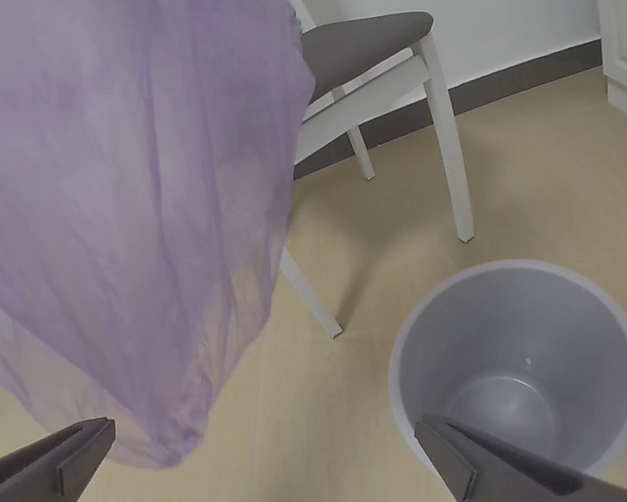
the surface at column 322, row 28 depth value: 578 millimeters
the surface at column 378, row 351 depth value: 580 millimeters
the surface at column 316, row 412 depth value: 542 millimeters
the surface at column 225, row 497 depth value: 478 millimeters
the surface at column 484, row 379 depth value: 456 millimeters
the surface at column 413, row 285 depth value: 647 millimeters
